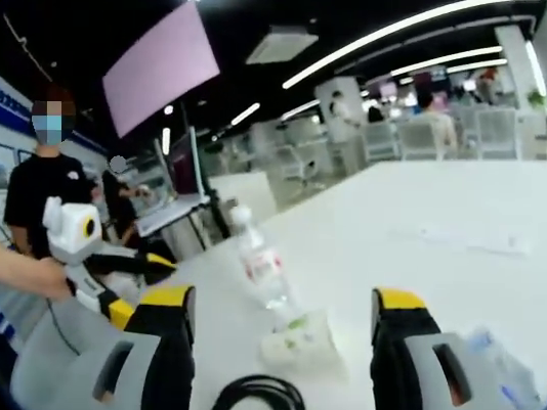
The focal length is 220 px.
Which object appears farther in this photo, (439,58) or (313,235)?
(439,58)

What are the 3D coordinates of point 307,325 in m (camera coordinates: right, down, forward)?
(0.036, 0.131, 0.206)

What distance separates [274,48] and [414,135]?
2360mm

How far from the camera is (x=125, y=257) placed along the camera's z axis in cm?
25.1

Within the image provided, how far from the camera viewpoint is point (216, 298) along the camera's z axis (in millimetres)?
411

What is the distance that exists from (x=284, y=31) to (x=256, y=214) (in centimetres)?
250.0

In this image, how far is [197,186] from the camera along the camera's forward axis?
699 millimetres

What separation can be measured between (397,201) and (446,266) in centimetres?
31.8

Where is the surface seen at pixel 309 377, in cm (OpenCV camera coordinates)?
(4.0, 20.3, 19.1)

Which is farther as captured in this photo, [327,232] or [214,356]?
[327,232]

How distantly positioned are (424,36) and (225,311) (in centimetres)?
547.4

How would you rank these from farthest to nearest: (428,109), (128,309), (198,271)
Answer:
(428,109)
(198,271)
(128,309)

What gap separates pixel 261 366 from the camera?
0.227 meters

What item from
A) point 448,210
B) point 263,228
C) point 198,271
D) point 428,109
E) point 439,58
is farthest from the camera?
point 439,58

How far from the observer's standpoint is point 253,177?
7.279 feet

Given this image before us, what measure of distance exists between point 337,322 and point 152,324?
0.880 feet

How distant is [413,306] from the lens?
0.077 meters

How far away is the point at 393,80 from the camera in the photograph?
2.563 meters

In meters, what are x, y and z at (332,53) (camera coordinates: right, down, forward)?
(1.155, -3.003, 3.435)

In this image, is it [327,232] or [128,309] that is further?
[327,232]

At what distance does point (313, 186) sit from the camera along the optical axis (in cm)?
371.7

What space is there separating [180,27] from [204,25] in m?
0.100

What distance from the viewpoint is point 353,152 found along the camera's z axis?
130.78 inches
